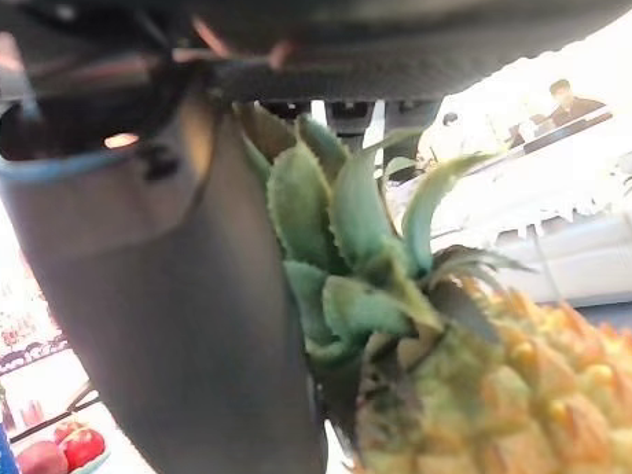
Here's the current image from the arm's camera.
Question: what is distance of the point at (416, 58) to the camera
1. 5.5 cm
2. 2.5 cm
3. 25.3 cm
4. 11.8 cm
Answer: 1

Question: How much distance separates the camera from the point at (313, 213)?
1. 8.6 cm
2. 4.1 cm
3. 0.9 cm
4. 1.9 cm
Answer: 1

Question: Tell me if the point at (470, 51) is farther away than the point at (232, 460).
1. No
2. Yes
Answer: 1

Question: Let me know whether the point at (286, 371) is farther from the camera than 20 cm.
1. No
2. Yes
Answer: 1

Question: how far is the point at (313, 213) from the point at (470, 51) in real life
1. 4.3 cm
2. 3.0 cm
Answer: 1

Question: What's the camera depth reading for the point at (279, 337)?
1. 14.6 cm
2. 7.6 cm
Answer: 2

